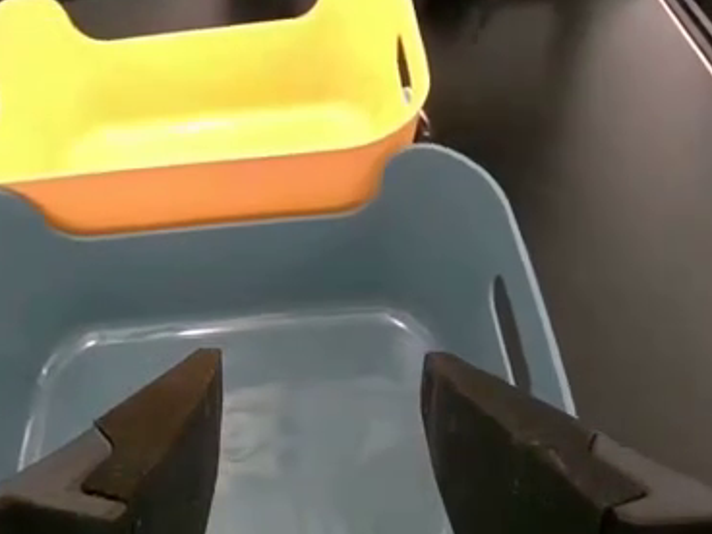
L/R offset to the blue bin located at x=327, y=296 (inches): 1 to the right
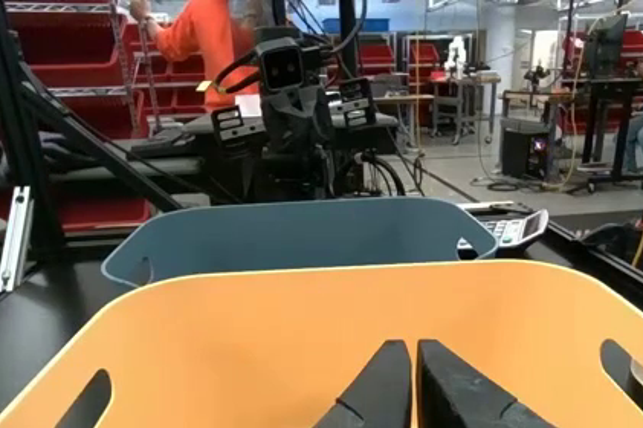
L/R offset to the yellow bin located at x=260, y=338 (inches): 3 to the left
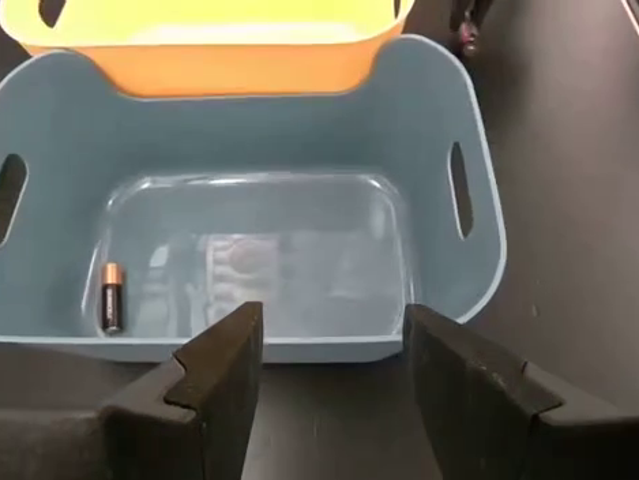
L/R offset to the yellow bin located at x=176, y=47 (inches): 3 to the left
